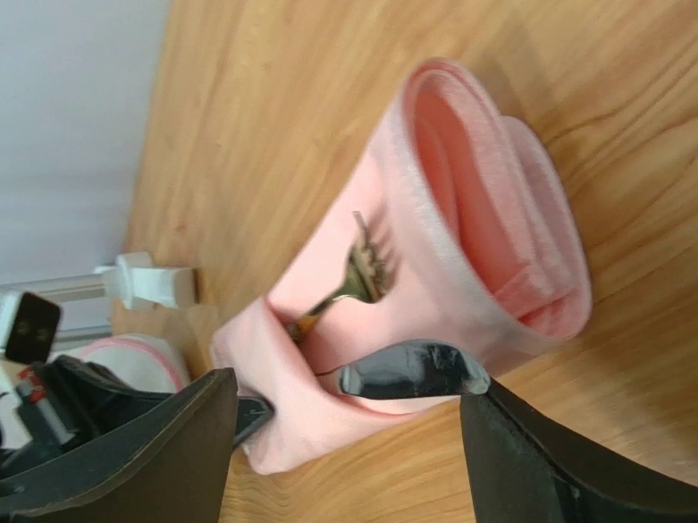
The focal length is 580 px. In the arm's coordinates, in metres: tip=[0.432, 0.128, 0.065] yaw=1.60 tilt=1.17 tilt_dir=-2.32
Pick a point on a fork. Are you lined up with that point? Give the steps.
Fork: pixel (364, 284)
Going straight down, the gripper lands at: (501, 357)
Error right in the image ≈ -0.044 m
Error up in the image ≈ 0.020 m
Image right, in the arm's axes = (cos(yaw), sin(yaw)) = (cos(1.60), sin(1.60)) = (-0.029, 1.000)
Image up, in the arm's axes = (-sin(yaw), cos(yaw)) = (-1.000, -0.029)
Move = error right · image right + error up · image up = -0.044 · (-0.029, 1.000) + 0.020 · (-1.000, -0.029) = (-0.019, -0.045) m
Target = tip + move = (0.432, 0.128) + (-0.019, -0.045) = (0.413, 0.083) m
Length of the move = √((-0.019)² + (-0.045)²) = 0.049 m
Lined up (within 0.02 m)? 0.049 ≥ 0.02, so no
